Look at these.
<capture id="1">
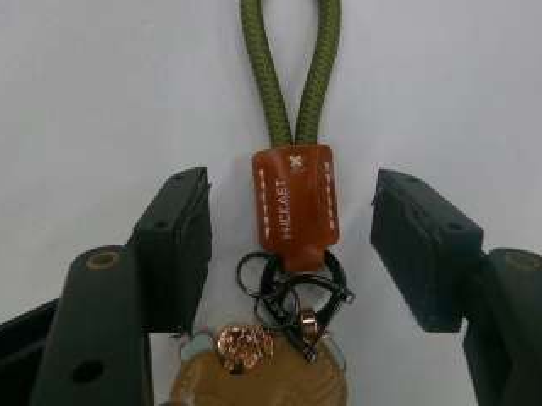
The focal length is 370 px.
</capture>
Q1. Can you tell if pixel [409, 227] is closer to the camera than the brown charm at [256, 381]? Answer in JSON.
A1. {"value": true}

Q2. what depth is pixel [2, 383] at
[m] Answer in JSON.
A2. {"value_m": 0.06}

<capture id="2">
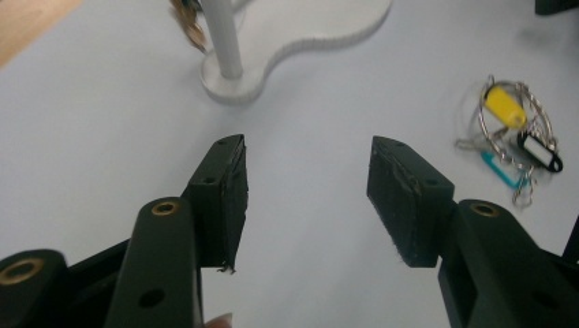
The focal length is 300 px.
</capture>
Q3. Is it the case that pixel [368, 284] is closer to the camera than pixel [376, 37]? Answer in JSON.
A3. {"value": true}

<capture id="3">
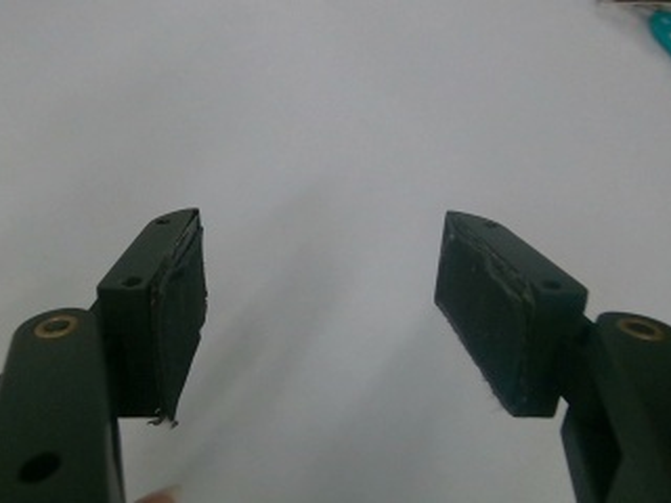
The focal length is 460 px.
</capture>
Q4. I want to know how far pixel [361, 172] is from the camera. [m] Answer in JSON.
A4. {"value_m": 0.18}

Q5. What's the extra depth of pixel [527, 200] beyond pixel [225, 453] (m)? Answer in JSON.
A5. {"value_m": 0.05}

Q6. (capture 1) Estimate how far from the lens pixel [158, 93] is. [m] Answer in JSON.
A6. {"value_m": 0.12}

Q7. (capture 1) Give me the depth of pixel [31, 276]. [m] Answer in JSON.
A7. {"value_m": 0.12}

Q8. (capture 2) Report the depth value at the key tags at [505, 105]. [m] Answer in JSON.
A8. {"value_m": 0.28}

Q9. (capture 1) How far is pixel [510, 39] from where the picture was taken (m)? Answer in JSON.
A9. {"value_m": 0.13}

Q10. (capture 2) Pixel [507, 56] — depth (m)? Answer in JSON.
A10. {"value_m": 0.31}

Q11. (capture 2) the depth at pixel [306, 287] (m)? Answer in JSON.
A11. {"value_m": 0.23}

